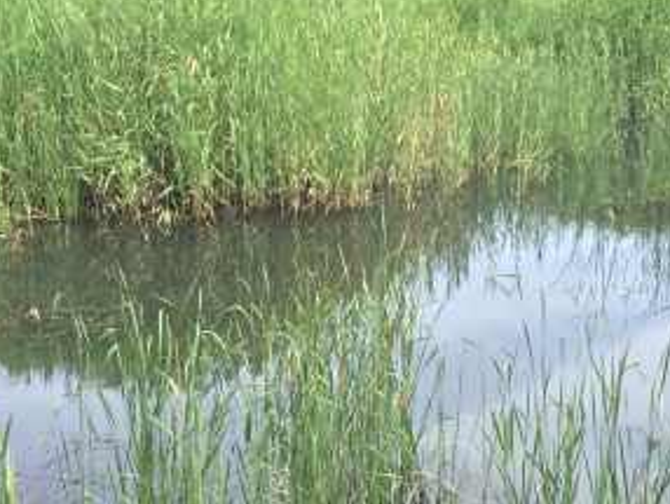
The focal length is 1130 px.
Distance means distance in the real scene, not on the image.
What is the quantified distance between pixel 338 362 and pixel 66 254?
13.5 ft

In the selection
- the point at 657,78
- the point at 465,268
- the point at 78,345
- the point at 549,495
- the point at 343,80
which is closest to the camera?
the point at 549,495

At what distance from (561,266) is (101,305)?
119 inches

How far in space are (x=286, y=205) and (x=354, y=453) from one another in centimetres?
525

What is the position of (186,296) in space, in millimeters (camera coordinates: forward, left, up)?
(6815, 887, -271)

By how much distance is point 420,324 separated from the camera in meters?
6.03

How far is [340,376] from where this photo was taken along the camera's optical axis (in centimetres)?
401

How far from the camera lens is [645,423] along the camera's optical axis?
490cm

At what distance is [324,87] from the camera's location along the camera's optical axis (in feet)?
28.9

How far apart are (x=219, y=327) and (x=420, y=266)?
162 centimetres

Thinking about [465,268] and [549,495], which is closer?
[549,495]

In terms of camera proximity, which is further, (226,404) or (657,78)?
(657,78)

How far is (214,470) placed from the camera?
161 inches

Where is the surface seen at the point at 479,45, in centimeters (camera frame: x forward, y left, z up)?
(1251, -158, 223)

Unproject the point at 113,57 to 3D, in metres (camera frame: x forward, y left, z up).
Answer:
(8.62, 1.63, 1.43)

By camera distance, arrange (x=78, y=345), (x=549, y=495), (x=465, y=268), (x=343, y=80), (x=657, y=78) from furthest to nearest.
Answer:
(x=657, y=78), (x=343, y=80), (x=465, y=268), (x=78, y=345), (x=549, y=495)

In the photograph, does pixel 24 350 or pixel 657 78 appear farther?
pixel 657 78

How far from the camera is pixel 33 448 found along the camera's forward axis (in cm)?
480

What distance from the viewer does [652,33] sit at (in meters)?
13.3

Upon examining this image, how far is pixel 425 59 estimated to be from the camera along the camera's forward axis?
10301mm

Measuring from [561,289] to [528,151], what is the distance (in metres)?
3.72

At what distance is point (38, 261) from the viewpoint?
781 cm

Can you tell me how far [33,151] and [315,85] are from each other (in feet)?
7.06
